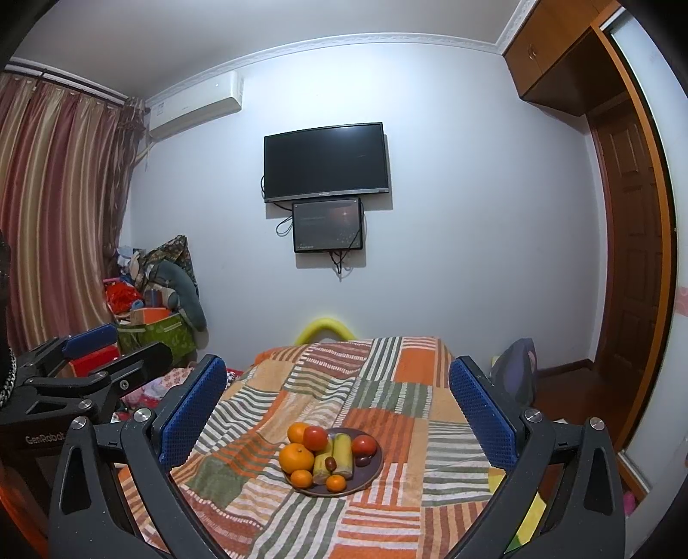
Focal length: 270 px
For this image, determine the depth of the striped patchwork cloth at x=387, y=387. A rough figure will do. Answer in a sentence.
The camera depth at the striped patchwork cloth at x=387, y=387 is 2 feet.
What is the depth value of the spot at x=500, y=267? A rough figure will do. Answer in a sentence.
The estimated depth of the spot at x=500, y=267 from the camera is 5 feet.
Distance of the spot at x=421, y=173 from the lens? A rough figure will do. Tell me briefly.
The spot at x=421, y=173 is at a depth of 5 feet.
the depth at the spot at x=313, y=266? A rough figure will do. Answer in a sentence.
From the viewpoint of this photo, the spot at x=313, y=266 is 5 feet away.
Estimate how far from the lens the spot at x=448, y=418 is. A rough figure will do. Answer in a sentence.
From the viewpoint of this photo, the spot at x=448, y=418 is 2 feet away.
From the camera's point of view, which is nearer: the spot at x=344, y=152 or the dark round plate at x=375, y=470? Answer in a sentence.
From the camera's viewpoint, the closer of the spot at x=344, y=152 and the dark round plate at x=375, y=470 is the dark round plate at x=375, y=470.
